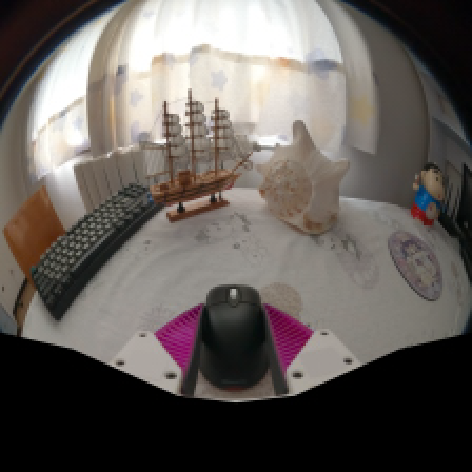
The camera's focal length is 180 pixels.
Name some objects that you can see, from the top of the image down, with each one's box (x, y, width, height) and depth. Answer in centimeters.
- wooden model sailing ship: [139, 91, 114, 130]; 32.0 cm
- white conch shell: [257, 120, 93, 114]; 30.6 cm
- white radiator: [74, 145, 74, 68]; 61.9 cm

